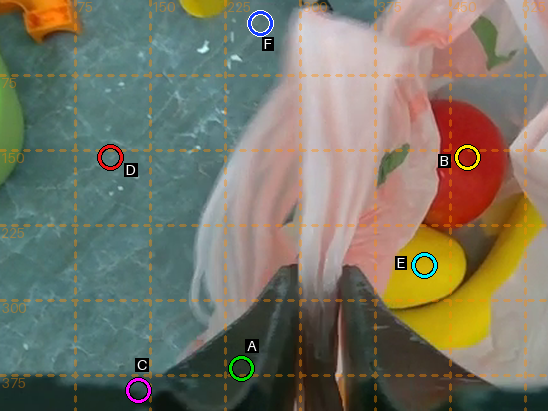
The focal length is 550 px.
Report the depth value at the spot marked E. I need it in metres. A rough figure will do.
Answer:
0.33 metres
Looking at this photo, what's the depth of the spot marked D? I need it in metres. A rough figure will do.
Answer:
0.40 metres
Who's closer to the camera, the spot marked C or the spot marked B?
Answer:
the spot marked C
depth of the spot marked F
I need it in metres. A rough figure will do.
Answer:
0.41 metres
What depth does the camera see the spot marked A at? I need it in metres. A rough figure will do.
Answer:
0.08 metres
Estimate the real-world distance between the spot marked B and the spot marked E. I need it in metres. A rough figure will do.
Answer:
0.07 metres
